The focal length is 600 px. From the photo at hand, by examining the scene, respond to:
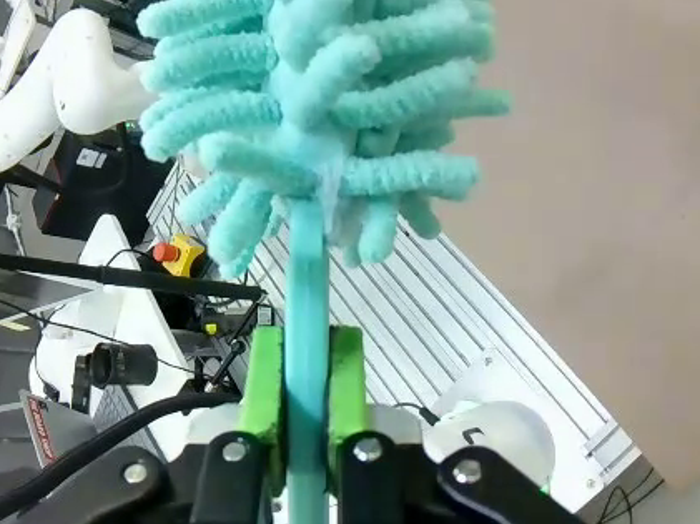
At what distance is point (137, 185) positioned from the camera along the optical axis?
93.24 inches

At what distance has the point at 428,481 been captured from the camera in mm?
102

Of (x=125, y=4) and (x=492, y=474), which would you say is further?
(x=125, y=4)

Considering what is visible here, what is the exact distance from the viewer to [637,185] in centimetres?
54.2

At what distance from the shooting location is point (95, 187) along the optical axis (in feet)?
7.47

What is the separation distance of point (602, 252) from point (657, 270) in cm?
6.0

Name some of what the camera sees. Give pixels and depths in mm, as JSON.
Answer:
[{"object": "teal fluffy duster", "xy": [325, 25], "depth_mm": 100}]

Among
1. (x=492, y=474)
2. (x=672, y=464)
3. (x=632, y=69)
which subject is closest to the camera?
(x=492, y=474)

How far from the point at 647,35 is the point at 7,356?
3.94 meters

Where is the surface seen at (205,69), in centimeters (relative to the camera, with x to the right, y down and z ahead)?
(-2.8, -3.7, 11.0)

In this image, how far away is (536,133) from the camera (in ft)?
2.03

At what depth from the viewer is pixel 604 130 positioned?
56.8 centimetres

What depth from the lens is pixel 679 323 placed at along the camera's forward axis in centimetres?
50.3

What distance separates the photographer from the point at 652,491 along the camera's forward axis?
1230 millimetres

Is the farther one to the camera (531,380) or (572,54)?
(531,380)

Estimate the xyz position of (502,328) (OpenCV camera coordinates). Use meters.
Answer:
(0.200, 0.088, 0.766)

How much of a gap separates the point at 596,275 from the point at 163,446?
0.81 metres

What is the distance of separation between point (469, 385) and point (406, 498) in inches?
28.03
